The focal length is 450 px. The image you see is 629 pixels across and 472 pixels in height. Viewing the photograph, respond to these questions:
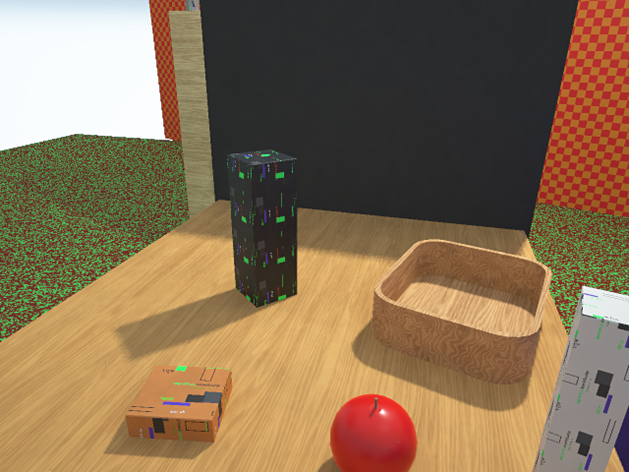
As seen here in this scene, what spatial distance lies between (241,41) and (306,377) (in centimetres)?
73.6

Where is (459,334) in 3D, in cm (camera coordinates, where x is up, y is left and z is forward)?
(-11.2, -16.4, 50.9)

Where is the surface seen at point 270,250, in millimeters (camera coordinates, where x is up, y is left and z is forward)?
(-20, 61, 631)

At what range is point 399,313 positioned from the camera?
1.775 feet

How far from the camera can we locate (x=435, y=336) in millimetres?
526

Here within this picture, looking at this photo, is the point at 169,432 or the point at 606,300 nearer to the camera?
the point at 606,300

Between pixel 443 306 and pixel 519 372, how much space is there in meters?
0.164

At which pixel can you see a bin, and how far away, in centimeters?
[465, 297], 67.9 centimeters

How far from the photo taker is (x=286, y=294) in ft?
2.211

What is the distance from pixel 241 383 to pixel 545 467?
0.998 feet

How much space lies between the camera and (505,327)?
0.605 metres

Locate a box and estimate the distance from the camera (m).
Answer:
(181, 403), 0.436 m

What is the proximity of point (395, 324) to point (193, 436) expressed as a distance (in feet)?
0.853

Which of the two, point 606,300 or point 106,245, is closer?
point 606,300

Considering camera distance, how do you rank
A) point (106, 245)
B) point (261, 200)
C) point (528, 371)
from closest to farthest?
point (528, 371) → point (261, 200) → point (106, 245)

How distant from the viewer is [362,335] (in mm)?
590

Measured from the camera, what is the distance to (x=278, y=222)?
623 millimetres

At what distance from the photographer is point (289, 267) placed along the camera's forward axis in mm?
660

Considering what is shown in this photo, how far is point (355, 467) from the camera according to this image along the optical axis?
359 mm
